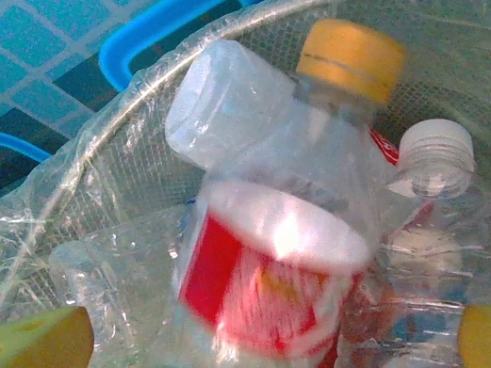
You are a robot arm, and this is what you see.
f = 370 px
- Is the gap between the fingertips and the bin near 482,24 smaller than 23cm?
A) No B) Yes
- B
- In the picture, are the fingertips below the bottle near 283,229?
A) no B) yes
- B
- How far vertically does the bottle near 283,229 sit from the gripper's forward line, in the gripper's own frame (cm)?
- 1.5cm up.
